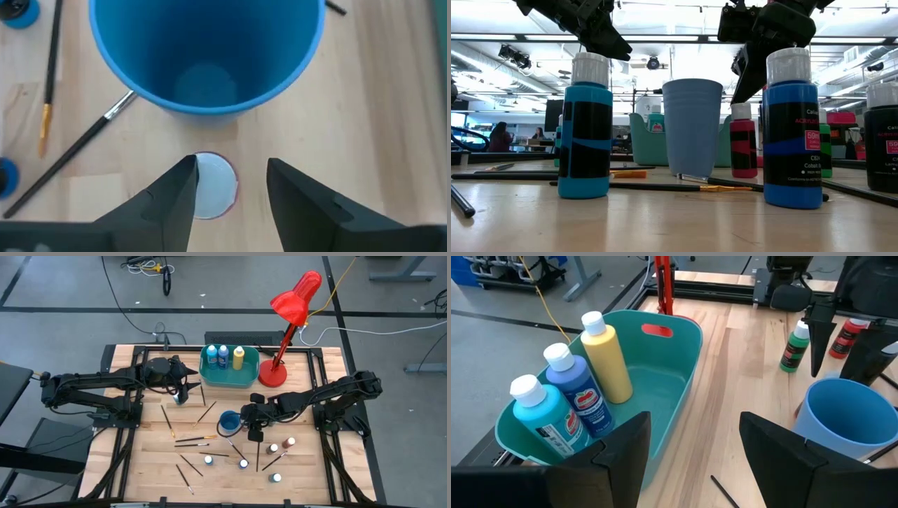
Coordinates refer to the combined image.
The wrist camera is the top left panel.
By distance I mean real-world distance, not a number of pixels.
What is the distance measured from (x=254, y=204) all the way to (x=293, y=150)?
53mm

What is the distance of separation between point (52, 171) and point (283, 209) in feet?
0.610

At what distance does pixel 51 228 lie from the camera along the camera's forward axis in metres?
0.033

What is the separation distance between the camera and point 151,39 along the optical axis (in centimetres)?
14.8

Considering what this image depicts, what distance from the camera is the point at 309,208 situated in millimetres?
72

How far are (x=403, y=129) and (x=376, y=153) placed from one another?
32 millimetres

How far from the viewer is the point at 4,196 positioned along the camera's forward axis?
0.615 ft

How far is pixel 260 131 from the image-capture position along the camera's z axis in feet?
0.705

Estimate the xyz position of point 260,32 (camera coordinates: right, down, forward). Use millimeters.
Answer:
(20, -52, 149)

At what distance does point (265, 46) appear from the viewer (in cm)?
15.0

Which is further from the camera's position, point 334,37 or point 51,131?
point 334,37

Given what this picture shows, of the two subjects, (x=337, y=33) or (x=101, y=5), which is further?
(x=337, y=33)

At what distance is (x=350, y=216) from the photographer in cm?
6.3

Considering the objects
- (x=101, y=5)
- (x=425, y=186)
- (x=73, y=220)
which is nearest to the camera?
(x=101, y=5)

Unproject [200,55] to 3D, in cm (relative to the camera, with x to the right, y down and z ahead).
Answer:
(-1.8, -5.5, 20.7)

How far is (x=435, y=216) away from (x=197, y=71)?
0.220m

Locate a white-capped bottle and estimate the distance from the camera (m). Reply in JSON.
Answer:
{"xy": [210, 183], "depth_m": 0.112}

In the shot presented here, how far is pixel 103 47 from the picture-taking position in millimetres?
89
